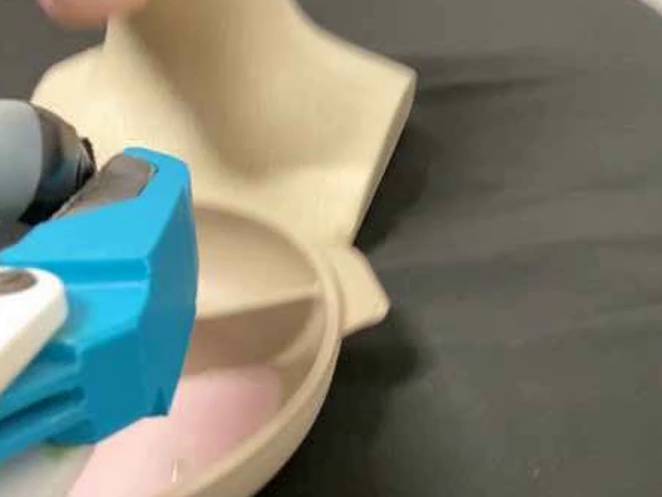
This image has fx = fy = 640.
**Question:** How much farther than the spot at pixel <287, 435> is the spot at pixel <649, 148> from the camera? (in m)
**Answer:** Compared with the spot at pixel <287, 435>, the spot at pixel <649, 148> is farther from the lens by 0.182 meters.

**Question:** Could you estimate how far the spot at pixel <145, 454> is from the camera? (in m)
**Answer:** The depth of the spot at pixel <145, 454> is 0.242 meters.

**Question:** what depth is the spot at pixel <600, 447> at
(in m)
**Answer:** In camera coordinates, the spot at pixel <600, 447> has a depth of 0.227 meters.

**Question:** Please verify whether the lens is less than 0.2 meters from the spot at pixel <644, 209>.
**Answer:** no

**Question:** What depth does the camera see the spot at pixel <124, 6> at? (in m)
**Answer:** The spot at pixel <124, 6> lies at roughly 0.271 meters from the camera.

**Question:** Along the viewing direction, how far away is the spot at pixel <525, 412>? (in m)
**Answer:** The image puts the spot at pixel <525, 412> at a depth of 0.243 meters.

